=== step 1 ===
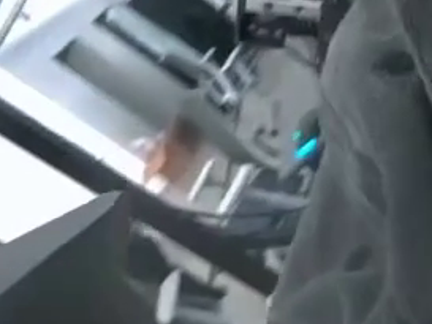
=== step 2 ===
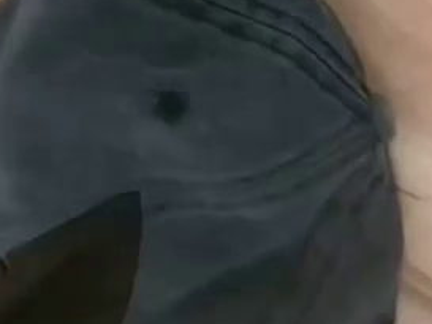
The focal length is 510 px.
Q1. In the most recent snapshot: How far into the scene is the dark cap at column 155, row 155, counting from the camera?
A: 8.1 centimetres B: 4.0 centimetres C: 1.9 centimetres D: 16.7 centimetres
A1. D

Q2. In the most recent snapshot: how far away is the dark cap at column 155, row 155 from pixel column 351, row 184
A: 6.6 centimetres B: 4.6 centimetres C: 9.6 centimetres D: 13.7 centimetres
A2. A

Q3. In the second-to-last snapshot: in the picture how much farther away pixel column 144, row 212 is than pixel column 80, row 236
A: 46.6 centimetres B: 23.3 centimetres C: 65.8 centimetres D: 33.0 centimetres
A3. C

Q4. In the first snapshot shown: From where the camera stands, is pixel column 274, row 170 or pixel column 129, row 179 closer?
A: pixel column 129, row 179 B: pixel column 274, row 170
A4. A

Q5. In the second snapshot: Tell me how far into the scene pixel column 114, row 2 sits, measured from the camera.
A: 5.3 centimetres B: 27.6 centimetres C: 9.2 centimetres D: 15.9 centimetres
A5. D

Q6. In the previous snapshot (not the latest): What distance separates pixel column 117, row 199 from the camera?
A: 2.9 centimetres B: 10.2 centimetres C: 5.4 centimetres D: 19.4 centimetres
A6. B

